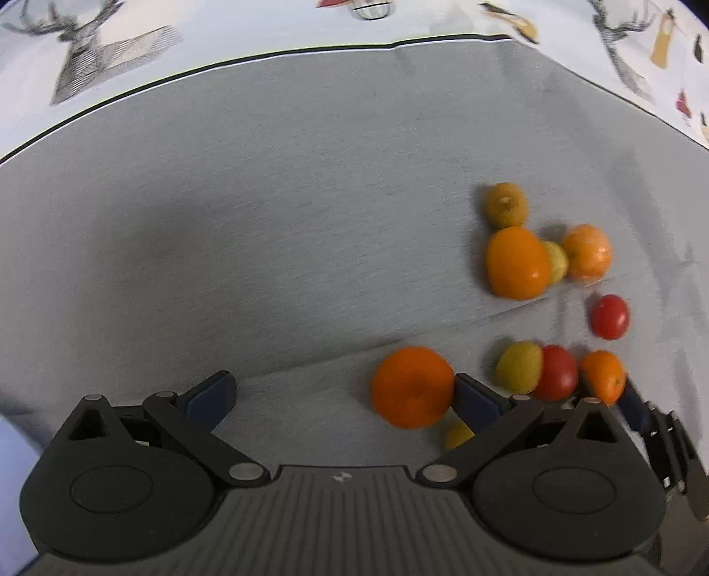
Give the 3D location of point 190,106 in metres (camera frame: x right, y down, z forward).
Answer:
(-0.094, -0.114, 0.159)

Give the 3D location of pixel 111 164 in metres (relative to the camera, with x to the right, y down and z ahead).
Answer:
(-0.139, -0.078, 0.148)

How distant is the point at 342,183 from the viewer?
0.531ft

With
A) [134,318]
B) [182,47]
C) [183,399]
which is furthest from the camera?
[182,47]

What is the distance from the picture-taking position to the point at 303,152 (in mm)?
162

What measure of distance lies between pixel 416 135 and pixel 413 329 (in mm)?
109

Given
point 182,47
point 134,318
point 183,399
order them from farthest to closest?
point 182,47
point 134,318
point 183,399

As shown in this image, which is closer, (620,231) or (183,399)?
(183,399)

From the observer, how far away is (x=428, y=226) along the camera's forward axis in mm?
164

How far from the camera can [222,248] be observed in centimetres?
15.0

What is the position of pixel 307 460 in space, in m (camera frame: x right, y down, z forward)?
(-0.018, 0.077, 0.141)

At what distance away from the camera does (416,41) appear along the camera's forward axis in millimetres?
179

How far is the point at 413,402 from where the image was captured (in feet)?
0.44

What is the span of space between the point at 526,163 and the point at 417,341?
136 millimetres

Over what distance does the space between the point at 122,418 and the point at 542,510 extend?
0.11m

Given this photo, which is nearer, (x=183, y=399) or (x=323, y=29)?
(x=183, y=399)

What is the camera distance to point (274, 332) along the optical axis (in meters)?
0.15

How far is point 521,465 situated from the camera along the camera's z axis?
57 millimetres

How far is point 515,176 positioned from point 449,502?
0.613ft

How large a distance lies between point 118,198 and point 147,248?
4.0 cm

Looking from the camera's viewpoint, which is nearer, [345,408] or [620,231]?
[345,408]

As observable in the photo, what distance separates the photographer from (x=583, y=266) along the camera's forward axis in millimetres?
158

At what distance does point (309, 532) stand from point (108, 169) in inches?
8.06
